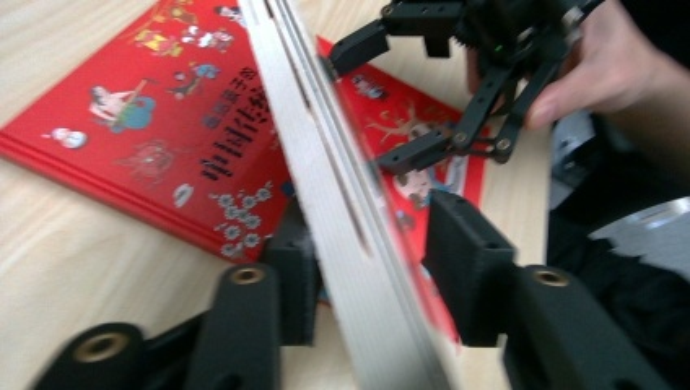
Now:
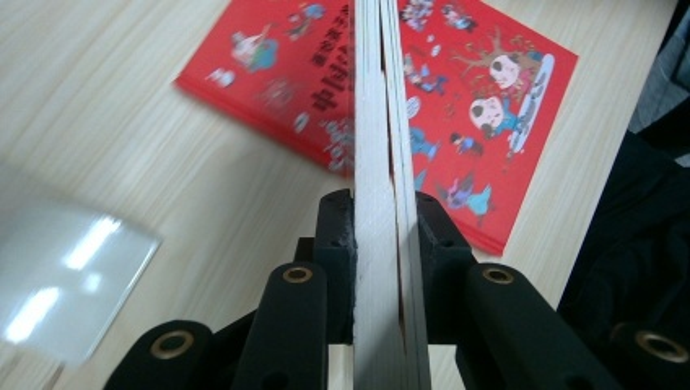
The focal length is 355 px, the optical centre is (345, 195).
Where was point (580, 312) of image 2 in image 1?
out of view
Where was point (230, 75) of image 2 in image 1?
[81, 135]
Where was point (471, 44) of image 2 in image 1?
[386, 112]
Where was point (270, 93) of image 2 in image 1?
[141, 158]
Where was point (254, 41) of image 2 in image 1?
[123, 97]
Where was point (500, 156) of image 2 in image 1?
hidden
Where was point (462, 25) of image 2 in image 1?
[375, 94]
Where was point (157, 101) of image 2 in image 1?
out of view
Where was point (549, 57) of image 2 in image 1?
hidden
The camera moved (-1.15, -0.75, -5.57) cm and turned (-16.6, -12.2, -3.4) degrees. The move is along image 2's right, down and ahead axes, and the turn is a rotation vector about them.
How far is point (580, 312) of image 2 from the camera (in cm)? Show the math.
Same point in image 1: out of view, so can't triangulate
Estimated depth: about 32.4 cm
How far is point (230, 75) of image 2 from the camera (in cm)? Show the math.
Same point in image 1: (81, 135)
Lens distortion: small
With the camera's turn undone = (81, 135) rotated by (16.6, 12.2, 3.4) degrees = (172, 22)
Parallax in x = 172 - 230 = -58 px
Pixels from centre = 172 - 345 = -173 px
Depth = (focal length * move right - pixels from centre * move ahead) / parallax = (355 * (-1.15) - (-173) * (-5.57)) / (-58) = (-408.25 - 963.61) / (-58) = -1371.86 / (-58) = 23.7 cm
